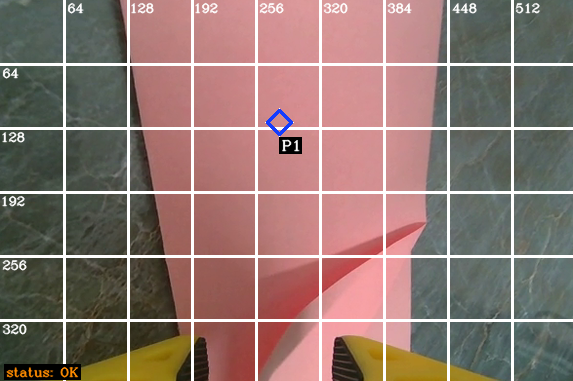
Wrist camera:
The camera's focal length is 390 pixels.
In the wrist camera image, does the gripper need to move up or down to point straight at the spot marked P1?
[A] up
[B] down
A
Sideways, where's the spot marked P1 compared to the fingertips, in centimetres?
right 0.2 cm
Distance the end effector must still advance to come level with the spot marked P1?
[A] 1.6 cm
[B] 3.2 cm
B
